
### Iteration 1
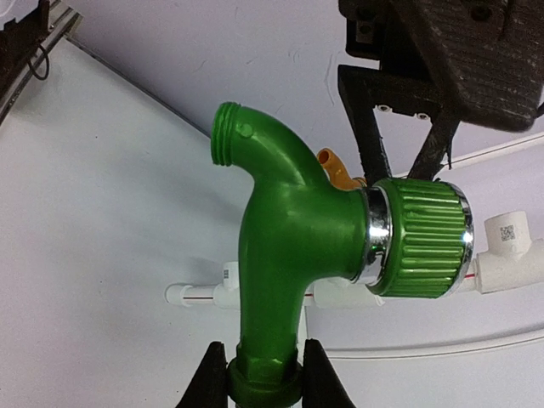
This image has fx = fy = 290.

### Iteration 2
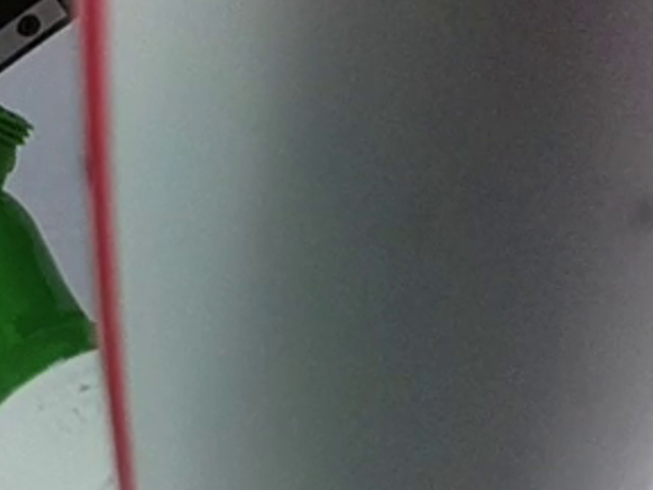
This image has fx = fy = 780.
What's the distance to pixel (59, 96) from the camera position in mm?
About 568 mm.
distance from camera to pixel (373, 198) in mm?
About 47 mm.
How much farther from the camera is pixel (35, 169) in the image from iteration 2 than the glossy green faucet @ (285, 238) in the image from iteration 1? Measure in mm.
512 mm.
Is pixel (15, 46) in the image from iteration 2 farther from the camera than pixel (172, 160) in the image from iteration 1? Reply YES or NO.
NO.
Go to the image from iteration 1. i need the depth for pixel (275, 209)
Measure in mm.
About 79 mm.
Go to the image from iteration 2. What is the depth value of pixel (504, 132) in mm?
About 45 mm.
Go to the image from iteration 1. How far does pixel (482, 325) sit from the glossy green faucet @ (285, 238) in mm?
About 635 mm.
